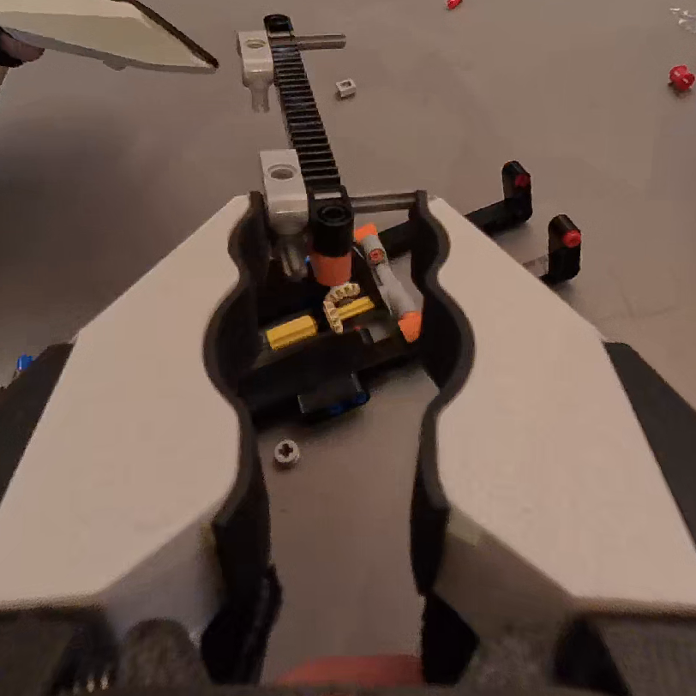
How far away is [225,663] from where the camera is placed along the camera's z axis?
0.19 metres

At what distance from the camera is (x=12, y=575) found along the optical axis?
6.7 cm

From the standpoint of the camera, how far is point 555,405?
0.278 ft

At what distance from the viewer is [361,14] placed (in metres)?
0.36

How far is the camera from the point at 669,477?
0.08 meters
